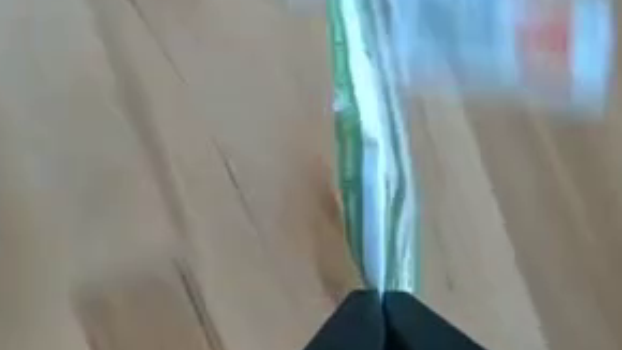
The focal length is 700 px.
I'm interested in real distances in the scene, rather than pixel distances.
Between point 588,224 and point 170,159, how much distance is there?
0.128 m

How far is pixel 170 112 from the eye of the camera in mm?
217

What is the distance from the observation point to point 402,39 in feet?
0.685

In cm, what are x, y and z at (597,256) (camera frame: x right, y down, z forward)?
(8.5, 2.4, 20.4)

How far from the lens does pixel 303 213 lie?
213 millimetres

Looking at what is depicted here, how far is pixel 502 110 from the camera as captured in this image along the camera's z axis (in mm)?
206

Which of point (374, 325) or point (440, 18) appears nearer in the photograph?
point (374, 325)

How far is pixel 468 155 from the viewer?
0.680ft

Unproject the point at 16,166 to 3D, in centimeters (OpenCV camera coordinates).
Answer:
(-9.4, -0.3, 22.3)

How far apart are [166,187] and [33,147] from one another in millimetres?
45

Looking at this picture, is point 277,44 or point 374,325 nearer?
point 374,325

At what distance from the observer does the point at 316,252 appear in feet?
0.697

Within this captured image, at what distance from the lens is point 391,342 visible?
3.38 inches

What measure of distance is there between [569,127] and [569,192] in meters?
0.019

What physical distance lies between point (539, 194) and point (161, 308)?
12.1cm

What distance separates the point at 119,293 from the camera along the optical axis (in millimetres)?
219

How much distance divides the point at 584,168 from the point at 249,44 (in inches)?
4.21

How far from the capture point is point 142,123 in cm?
21.8

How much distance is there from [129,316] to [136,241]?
0.079 ft

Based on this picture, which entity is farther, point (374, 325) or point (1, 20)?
point (1, 20)

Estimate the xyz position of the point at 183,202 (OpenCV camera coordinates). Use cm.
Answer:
(-4.0, 0.9, 21.7)
